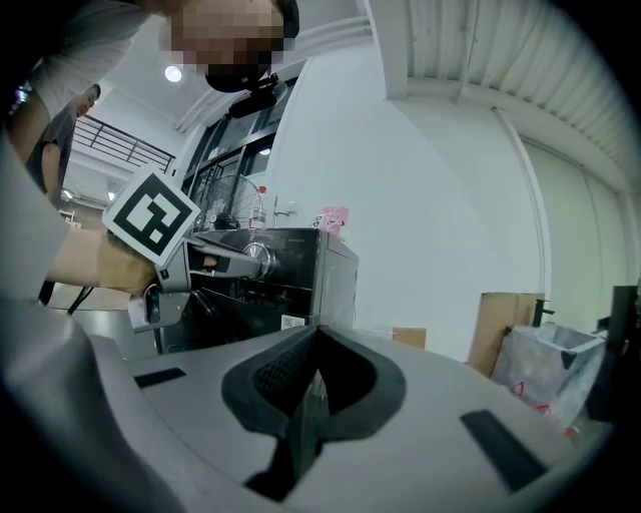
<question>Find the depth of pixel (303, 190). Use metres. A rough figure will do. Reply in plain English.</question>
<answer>The camera sees pixel (303, 190) at a depth of 1.14 metres.</answer>
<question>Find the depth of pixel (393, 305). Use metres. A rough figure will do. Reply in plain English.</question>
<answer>The camera sees pixel (393, 305) at a depth of 0.84 metres.</answer>
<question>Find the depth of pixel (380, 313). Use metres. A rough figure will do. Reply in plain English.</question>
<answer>The camera sees pixel (380, 313) at a depth of 0.86 metres.</answer>
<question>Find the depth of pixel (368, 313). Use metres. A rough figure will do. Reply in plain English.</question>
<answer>The camera sees pixel (368, 313) at a depth of 0.89 metres.</answer>
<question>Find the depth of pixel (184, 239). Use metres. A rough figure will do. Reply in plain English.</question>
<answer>The camera sees pixel (184, 239) at a depth of 0.11 metres.</answer>
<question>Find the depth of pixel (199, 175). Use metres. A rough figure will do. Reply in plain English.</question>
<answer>The camera sees pixel (199, 175) at a depth of 2.55 metres.</answer>
